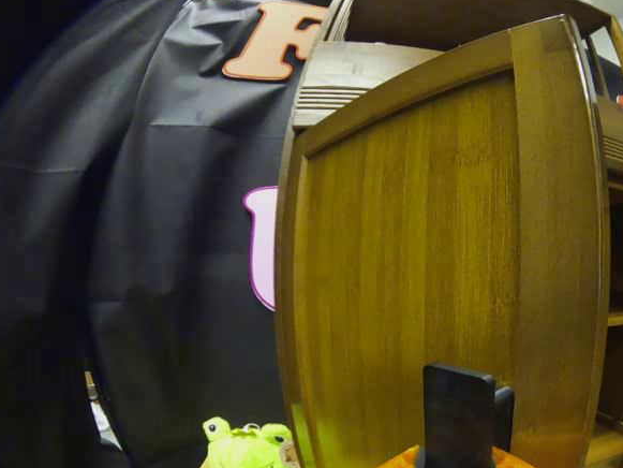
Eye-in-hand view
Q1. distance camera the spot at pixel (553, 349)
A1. 0.098 m

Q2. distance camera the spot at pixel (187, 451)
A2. 0.560 m

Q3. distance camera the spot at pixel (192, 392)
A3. 0.585 m

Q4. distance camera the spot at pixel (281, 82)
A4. 0.712 m

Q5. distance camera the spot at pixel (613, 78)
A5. 0.559 m

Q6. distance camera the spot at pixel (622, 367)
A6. 0.331 m

